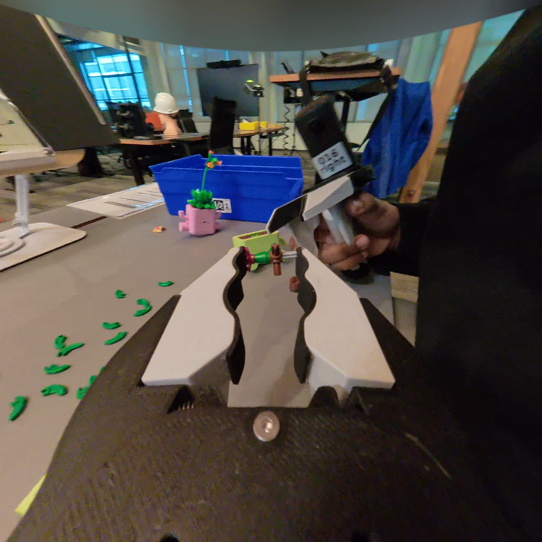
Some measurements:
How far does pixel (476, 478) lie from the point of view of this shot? The camera is 4.6 cm from pixel (476, 478).
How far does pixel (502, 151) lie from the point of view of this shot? The camera is 14.6 cm from pixel (502, 151).
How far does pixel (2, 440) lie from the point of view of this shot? The camera is 15.4 cm from pixel (2, 440).
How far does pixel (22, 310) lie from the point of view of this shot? The camera is 26.0 cm from pixel (22, 310).
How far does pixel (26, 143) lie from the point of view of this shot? The camera is 32.6 cm from pixel (26, 143).
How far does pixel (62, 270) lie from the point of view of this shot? The camera is 32.9 cm from pixel (62, 270).
